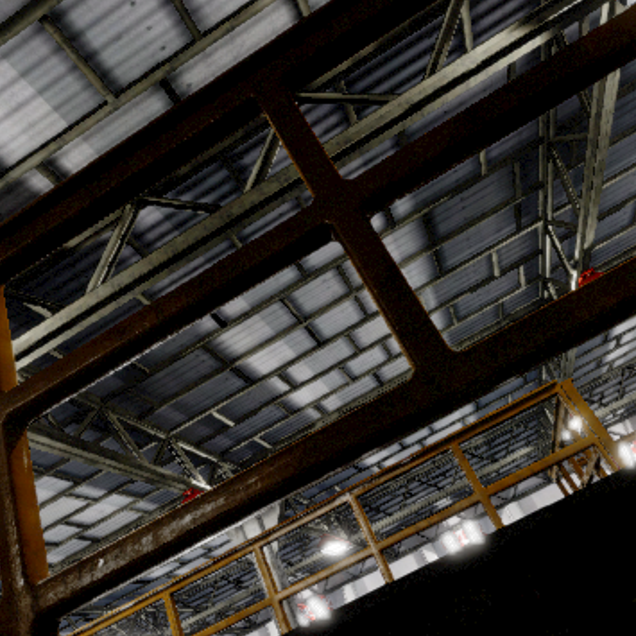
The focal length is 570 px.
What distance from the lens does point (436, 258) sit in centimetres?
940

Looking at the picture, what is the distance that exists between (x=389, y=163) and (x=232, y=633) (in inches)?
1052

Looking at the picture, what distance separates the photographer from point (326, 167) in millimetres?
1374

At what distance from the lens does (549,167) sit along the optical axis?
8545mm

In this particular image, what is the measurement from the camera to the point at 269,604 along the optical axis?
15.7ft

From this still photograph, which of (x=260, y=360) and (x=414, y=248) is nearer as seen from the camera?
(x=414, y=248)

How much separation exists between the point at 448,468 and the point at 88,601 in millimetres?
20490

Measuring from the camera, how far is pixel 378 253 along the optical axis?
122cm

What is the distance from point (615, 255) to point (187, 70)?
9.82 meters

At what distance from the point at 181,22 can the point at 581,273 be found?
276 inches

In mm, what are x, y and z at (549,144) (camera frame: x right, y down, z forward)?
(3117, -2305, 8144)

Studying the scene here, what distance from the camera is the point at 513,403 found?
191 inches

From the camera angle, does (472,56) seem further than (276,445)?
No

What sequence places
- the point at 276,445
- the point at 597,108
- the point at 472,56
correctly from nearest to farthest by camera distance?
the point at 472,56 < the point at 597,108 < the point at 276,445

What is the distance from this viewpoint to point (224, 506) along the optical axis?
1081 mm

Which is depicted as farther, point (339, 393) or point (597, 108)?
point (339, 393)

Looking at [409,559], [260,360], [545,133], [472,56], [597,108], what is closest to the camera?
[472,56]

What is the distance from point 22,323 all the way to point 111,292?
218cm

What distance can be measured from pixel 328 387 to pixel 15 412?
10357mm

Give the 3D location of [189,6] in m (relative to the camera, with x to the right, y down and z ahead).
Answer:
(-1.10, -2.59, 5.07)

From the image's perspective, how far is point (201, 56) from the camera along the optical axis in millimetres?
5436

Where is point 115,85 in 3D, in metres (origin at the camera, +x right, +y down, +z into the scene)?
(-1.83, -2.05, 5.31)

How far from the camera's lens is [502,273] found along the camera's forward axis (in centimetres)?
1062
